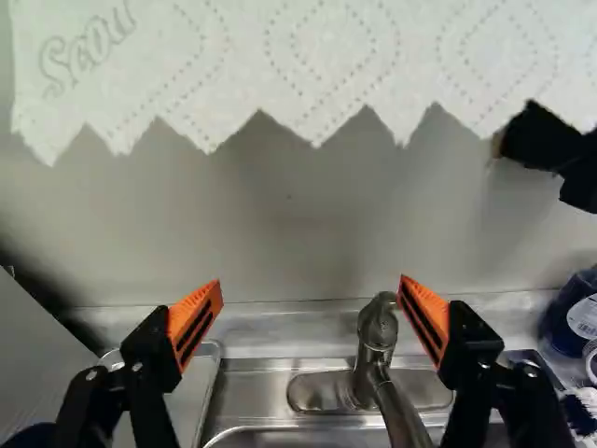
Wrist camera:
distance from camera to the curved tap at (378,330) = 255 millimeters
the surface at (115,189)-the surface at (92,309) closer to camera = the surface at (115,189)
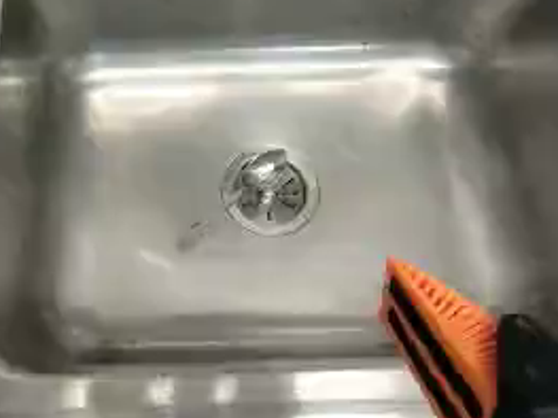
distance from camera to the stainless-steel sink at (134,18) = 552 millimeters
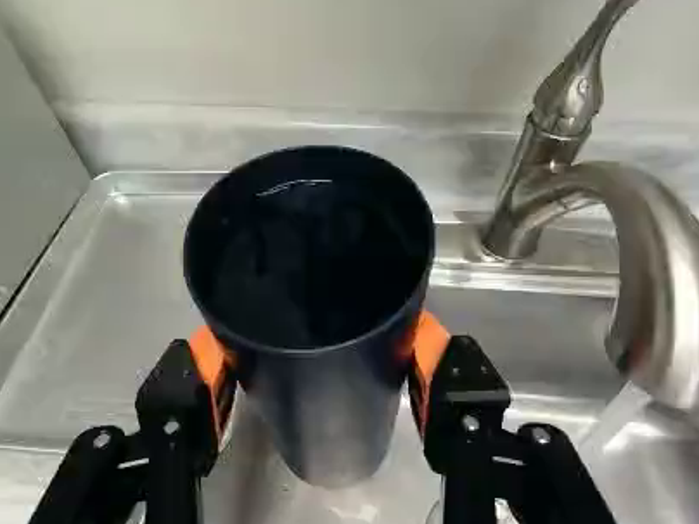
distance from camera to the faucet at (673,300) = 193 millimeters
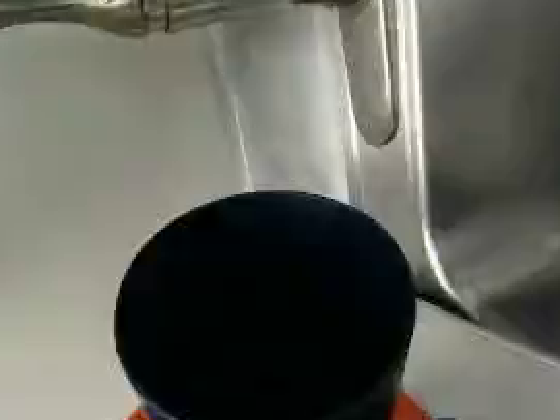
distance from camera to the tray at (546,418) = 331 millimeters
